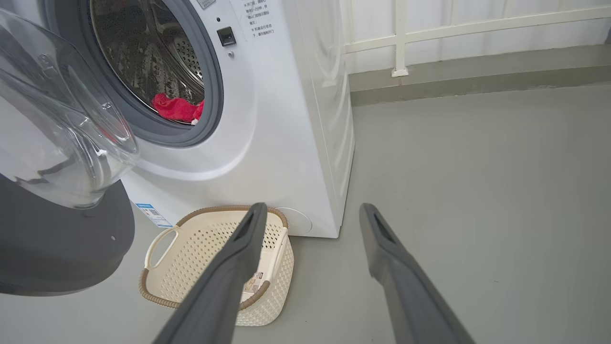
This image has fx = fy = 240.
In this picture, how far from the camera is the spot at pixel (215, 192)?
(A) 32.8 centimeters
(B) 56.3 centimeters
B
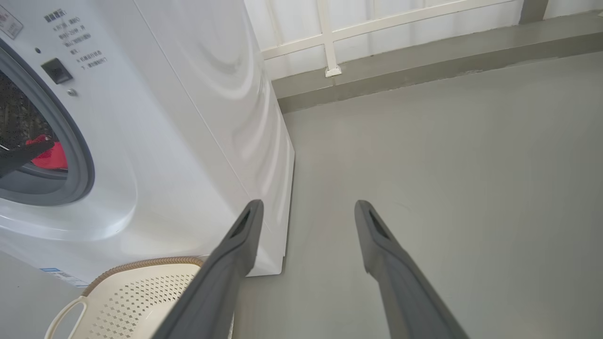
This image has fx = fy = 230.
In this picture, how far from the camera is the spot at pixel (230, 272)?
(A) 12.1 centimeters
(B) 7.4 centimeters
B
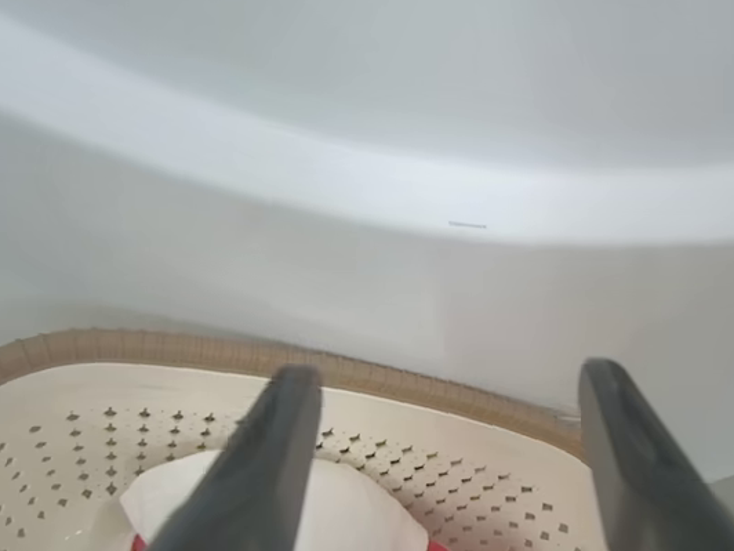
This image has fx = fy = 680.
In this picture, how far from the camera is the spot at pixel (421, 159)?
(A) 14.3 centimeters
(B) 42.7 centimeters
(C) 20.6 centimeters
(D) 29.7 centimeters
C
